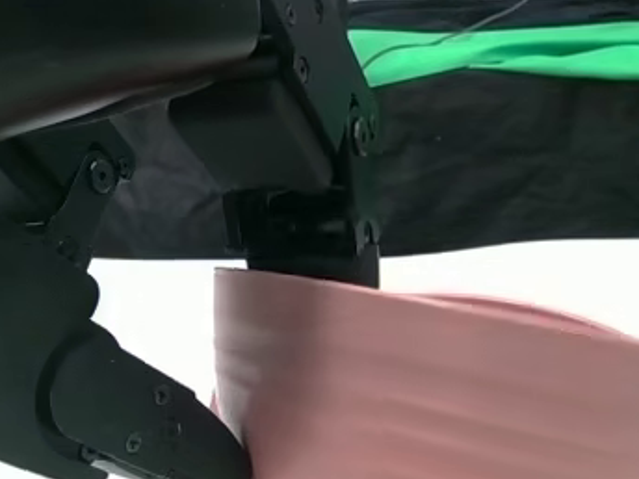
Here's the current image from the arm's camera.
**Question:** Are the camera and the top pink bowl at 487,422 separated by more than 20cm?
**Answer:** No.

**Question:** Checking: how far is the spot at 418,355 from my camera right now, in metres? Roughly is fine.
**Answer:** Around 0.11m.

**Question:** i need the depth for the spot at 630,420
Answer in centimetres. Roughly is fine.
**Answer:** 11cm or so.

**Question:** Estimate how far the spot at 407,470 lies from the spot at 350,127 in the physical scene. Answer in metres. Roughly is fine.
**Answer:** Just about 0.06m.

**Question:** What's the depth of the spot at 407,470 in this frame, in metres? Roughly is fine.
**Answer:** It's roughly 0.12m from the lens.

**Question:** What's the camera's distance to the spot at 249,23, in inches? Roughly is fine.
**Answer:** Depth: 3in.

